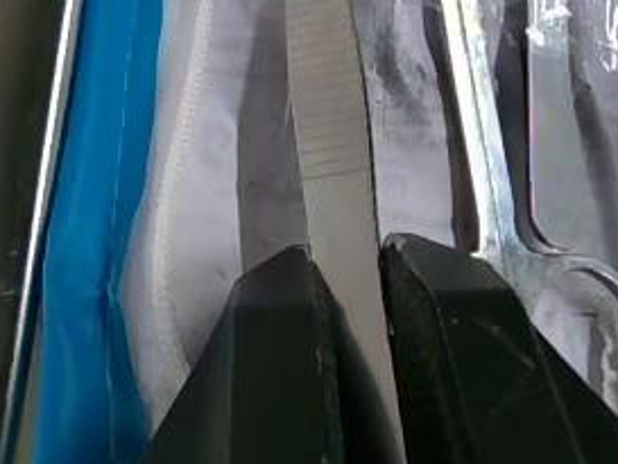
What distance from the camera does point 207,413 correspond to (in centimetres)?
7.0

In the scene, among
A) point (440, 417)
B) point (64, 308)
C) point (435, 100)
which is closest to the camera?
point (440, 417)

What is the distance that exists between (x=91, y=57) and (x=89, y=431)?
1.80 inches

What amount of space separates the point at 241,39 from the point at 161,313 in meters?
0.038

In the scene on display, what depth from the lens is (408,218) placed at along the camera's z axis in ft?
0.391

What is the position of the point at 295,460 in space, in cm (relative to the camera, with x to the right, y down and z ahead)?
(-0.1, 1.6, 6.4)

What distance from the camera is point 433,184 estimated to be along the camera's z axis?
12.1 cm

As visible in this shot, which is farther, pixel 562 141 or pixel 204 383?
pixel 562 141

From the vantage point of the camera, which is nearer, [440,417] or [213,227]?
[440,417]

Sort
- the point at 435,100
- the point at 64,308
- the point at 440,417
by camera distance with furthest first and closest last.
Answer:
1. the point at 435,100
2. the point at 64,308
3. the point at 440,417

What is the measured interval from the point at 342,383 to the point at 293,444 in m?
0.021

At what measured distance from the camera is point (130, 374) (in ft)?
0.317

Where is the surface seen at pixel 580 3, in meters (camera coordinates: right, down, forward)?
(0.042, -0.035, 0.137)

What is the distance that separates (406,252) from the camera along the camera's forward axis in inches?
3.41

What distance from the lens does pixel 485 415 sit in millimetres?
68

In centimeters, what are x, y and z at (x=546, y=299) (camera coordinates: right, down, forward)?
(3.1, 0.9, 11.9)

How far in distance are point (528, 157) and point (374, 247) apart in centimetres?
3.9

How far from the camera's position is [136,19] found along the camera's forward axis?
115 millimetres

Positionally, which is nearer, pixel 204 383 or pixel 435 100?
pixel 204 383

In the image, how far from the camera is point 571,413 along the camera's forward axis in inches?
2.72

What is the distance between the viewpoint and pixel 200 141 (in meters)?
0.108

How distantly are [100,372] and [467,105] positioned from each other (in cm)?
6.1

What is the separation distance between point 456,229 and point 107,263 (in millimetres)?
47
